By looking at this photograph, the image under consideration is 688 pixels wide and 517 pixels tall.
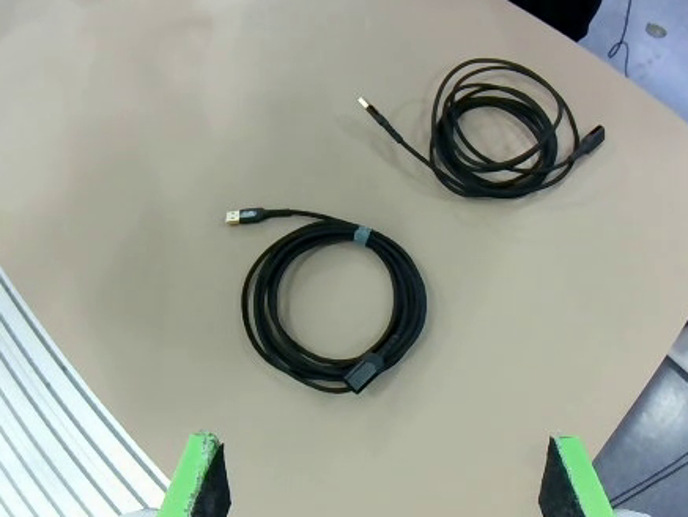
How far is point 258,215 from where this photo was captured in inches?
19.77

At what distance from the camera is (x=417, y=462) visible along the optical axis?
1.377 feet

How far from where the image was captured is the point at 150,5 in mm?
639

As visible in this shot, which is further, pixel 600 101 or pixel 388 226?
pixel 600 101

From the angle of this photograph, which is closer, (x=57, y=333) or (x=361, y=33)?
(x=57, y=333)

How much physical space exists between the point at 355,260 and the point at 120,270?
217 mm

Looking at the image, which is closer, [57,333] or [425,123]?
[57,333]

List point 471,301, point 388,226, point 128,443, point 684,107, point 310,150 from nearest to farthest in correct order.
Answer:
point 471,301
point 388,226
point 310,150
point 128,443
point 684,107

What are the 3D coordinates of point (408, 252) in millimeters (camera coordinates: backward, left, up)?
(-487, -55, 5)

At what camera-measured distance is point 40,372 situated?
2.034ft

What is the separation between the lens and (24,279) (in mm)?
506

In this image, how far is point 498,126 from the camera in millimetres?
532

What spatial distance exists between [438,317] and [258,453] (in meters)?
0.183

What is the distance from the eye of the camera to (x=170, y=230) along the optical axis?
1.681 feet

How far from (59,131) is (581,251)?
555mm

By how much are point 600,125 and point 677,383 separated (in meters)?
1.051

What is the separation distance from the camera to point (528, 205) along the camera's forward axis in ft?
1.633

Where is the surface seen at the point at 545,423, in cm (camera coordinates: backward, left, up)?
(-42.4, -16.2, -13.1)

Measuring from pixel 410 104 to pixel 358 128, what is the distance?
0.058m

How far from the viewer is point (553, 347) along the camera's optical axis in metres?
0.447

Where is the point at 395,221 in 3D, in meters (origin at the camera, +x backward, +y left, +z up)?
(-0.499, -0.045, 0.033)

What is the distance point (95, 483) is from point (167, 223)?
0.310 metres

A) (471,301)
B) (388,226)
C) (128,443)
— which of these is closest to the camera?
(471,301)
